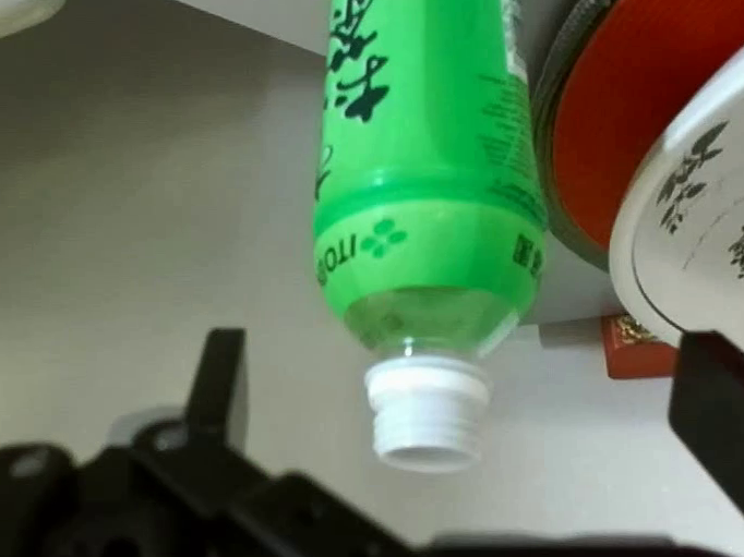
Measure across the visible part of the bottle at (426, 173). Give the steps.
Real size ≈ 6.1 cm
Edge pixels: (318, 173), (538, 173)
Size in pixels = 538 - 318 = 220 px
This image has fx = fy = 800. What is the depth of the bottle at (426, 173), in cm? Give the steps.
Distance from the camera = focal length × real size / size in pixels = 800 × 6.1 / 220 = 22.2 cm
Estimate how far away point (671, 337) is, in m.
0.420
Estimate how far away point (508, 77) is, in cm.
22.6
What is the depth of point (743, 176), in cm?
38.3
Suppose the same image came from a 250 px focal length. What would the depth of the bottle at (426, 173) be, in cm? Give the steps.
Distance from the camera = focal length × real size / size in pixels = 250 × 6.1 / 220 = 6.9 cm
